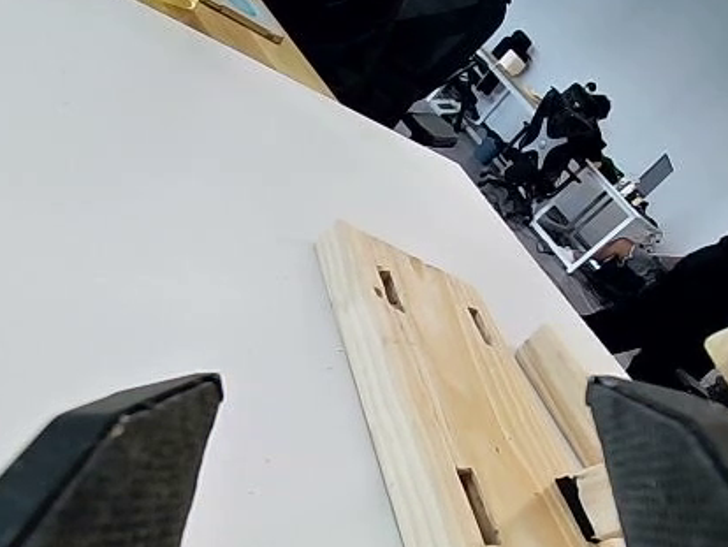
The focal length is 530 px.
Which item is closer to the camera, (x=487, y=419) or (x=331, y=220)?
(x=487, y=419)

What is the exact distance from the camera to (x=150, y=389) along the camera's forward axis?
8.2 centimetres

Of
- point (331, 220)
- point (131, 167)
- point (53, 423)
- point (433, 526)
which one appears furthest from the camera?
point (331, 220)

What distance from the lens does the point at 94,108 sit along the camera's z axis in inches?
11.75

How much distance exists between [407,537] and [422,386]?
0.250ft

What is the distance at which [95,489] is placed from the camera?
0.200 ft

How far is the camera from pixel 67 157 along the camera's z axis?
257 mm

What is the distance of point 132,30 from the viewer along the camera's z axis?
392 mm

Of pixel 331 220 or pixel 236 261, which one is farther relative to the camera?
pixel 331 220

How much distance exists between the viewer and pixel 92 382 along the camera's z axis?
18.3 cm

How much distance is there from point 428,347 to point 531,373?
0.16m

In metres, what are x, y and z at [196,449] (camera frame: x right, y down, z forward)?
(-0.028, 0.029, 0.088)

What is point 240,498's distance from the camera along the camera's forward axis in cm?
18.4

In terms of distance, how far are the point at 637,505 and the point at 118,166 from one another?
0.27 metres

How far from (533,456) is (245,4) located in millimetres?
591

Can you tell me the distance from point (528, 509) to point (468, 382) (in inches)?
3.01

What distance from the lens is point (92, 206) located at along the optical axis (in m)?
0.24

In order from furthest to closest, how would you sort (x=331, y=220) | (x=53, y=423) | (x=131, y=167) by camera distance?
(x=331, y=220), (x=131, y=167), (x=53, y=423)

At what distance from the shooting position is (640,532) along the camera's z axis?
0.07m

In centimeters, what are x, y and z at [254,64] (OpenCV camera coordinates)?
(-9.6, -18.2, 50.6)

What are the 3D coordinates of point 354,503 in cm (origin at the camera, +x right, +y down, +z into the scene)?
(-0.4, 9.9, 21.9)

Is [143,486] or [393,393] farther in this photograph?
[393,393]

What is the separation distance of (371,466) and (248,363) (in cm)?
7.5
